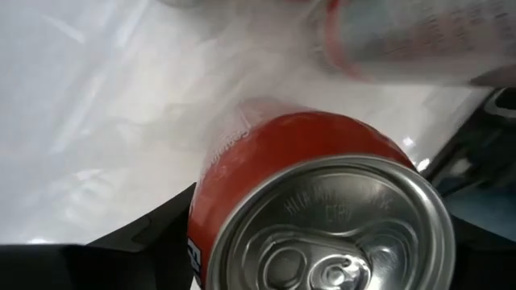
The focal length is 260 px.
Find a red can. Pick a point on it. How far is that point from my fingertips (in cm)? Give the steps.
Where the fingertips would meet: pixel (284, 193), depth: about 11.0 cm
Red can: pixel (306, 200), depth: about 6.1 cm
Forward = object depth - fingertip depth = 6.1 - 11.0 = -4.9 cm
Right of the fingertips: about 0.1 cm
Down from the fingertips: about -0.7 cm
Distance = sqrt(forward^2 + right^2 + down^2) = sqrt((-4.9)^2 + 0.1^2 + (-0.7)^2) = 5.0 cm
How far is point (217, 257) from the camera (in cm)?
6.0
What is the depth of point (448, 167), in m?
0.189
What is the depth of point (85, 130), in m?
0.163
